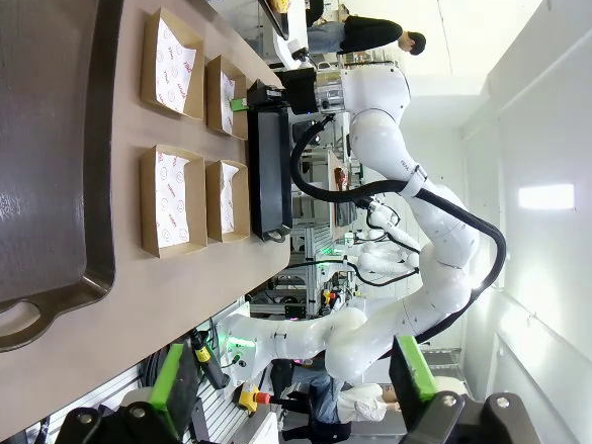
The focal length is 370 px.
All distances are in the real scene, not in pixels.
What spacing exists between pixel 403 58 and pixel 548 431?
4327 millimetres

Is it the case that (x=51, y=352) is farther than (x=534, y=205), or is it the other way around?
(x=534, y=205)

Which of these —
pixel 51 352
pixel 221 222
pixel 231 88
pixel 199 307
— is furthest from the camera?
pixel 231 88

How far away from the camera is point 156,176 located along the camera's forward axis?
1.554ft

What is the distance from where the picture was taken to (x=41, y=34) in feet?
0.852

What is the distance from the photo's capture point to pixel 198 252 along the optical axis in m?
0.586

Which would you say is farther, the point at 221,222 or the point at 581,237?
the point at 581,237

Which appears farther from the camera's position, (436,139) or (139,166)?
(436,139)

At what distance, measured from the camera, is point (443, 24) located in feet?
11.880

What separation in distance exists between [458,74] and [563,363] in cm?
344.7

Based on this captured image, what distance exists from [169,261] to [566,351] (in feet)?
9.333

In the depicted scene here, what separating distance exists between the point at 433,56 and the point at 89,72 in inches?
179.30

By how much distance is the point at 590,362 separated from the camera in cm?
172.0

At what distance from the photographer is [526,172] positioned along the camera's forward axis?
296.0 centimetres

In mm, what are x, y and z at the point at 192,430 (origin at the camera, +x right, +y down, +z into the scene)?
(-248, 504, 763)

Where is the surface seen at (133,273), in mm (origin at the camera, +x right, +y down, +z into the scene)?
(-200, 63, 417)

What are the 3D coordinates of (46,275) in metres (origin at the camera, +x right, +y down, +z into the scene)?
(-0.231, 0.049, 0.282)

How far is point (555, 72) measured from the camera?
217.9 centimetres

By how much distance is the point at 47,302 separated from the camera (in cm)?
27.1

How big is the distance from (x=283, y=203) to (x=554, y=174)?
8.297 ft

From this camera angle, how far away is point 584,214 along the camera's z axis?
77.75 inches

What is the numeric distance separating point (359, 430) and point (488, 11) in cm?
498.8

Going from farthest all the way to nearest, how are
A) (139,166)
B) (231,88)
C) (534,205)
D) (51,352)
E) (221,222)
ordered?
(534,205)
(231,88)
(221,222)
(139,166)
(51,352)
